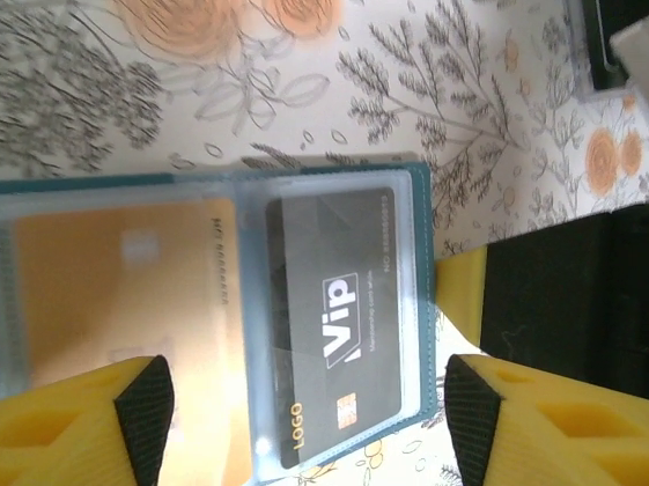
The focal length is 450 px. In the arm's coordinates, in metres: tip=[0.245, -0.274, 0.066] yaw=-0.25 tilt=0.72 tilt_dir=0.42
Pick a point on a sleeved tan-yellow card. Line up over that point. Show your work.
Sleeved tan-yellow card: pixel (122, 282)
Where the gripper would land: (225, 330)
Error right in the picture ≈ -0.028 m
Error up in the picture ≈ 0.017 m
Picture right, in the arm's axes = (cos(yaw), sin(yaw)) = (cos(-0.25), sin(-0.25)) = (0.969, -0.247)
Picture up, in the arm's axes = (-sin(yaw), cos(yaw)) = (0.247, 0.969)
Move = error right · picture right + error up · picture up = -0.028 · (0.969, -0.247) + 0.017 · (0.247, 0.969) = (-0.023, 0.023) m
Goal = tip + move = (0.245, -0.274) + (-0.023, 0.023) = (0.222, -0.251) m
Length of the move = √((-0.023)² + 0.023²) = 0.033 m
Lined up before moving (within 0.02 m)? 0.033 ≥ 0.02, so no
